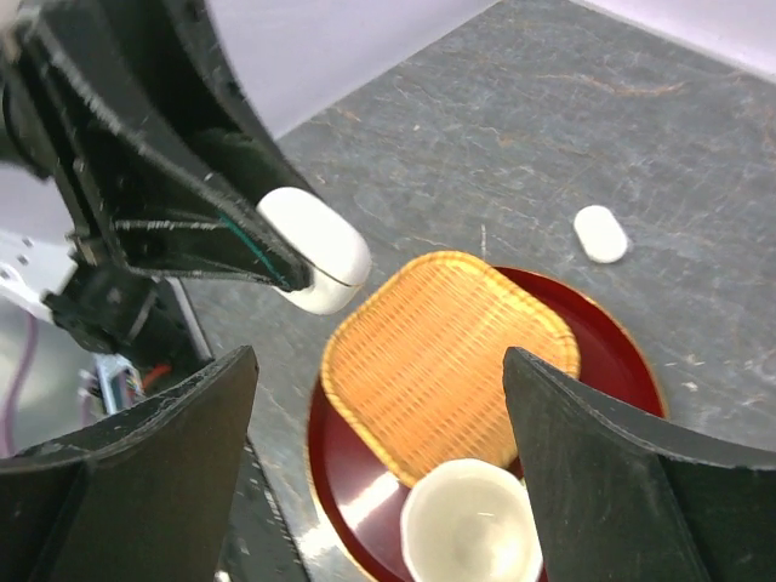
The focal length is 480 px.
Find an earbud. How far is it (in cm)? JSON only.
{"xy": [332, 247], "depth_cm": 18.5}
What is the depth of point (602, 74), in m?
0.616
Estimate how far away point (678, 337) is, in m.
0.417
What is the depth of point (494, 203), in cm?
54.8
